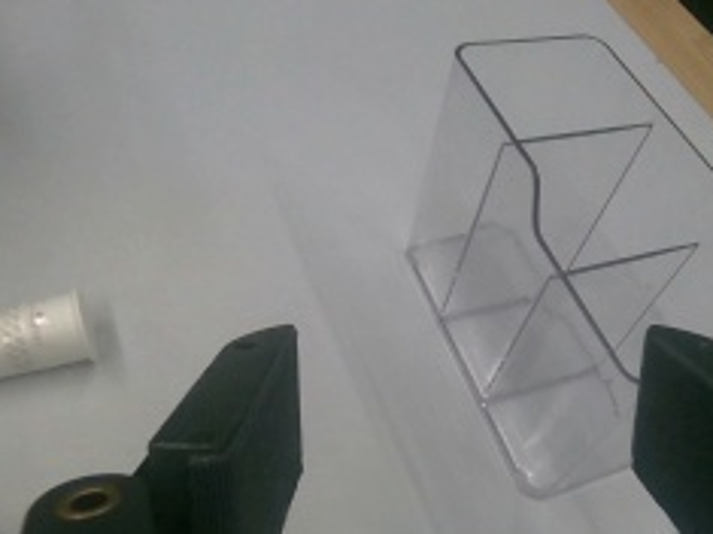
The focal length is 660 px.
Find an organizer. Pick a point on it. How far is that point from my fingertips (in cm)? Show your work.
Where the fingertips would meet: at (449, 381), depth ≈ 11.2 cm
Organizer: at (587, 238), depth ≈ 25.2 cm
Ahead = object depth − fingertip depth = 25.2 − 11.2 = 14.0 cm
Right of the fingertips ≈ 6.4 cm
Down from the fingertips ≈ -4.5 cm
Straight-line distance = √(ahead² + right² + down²) = √(14.0² + 6.4² + (-4.5)²) = 16.0 cm
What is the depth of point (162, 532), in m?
0.068
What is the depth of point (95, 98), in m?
0.318
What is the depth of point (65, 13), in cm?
35.0
